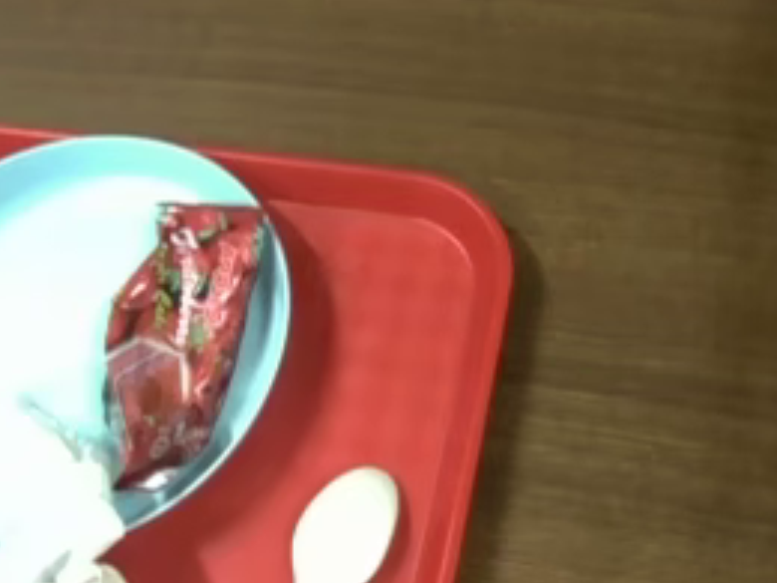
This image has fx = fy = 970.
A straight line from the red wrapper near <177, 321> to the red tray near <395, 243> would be 4 inches long.
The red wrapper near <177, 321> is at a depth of 15 inches.
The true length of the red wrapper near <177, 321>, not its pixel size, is 4 inches.
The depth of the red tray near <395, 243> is 16 inches.
